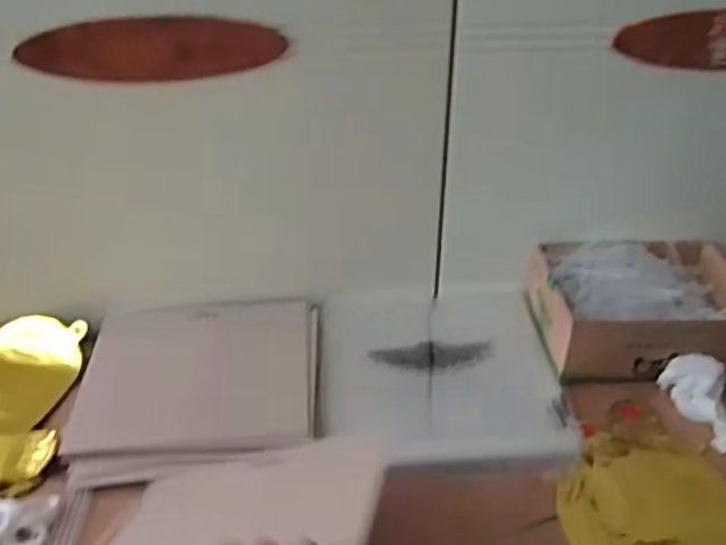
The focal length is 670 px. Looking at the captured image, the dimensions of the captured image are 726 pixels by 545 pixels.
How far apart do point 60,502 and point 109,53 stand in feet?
1.11

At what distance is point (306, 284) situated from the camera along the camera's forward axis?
73.8cm

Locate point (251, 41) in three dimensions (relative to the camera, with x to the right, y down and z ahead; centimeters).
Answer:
(-8.6, -17.8, 52.6)

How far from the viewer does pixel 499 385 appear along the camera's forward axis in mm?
703

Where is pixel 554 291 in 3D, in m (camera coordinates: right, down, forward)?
(0.177, 0.017, 0.614)

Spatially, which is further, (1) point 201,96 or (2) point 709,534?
(1) point 201,96

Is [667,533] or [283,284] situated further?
[283,284]

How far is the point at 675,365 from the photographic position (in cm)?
59.3

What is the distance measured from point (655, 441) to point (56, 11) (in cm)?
62.4

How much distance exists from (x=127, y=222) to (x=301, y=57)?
0.799 ft

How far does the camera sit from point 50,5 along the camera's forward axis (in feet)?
1.92

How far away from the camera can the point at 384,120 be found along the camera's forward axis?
728 millimetres

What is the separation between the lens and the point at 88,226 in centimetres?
64.8

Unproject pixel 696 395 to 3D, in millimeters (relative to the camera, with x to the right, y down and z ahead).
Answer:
(294, 108, 578)

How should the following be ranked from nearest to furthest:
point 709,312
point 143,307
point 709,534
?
point 709,534
point 709,312
point 143,307

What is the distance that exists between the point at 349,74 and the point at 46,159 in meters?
0.30

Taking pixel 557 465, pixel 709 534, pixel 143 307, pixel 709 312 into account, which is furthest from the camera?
pixel 143 307

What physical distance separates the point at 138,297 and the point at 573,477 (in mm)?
442

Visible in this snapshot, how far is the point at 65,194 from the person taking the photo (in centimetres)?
63.0

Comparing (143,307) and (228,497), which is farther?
(143,307)

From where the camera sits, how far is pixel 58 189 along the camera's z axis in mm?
626

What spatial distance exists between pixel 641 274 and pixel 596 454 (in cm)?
18.3

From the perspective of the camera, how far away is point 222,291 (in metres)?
0.72
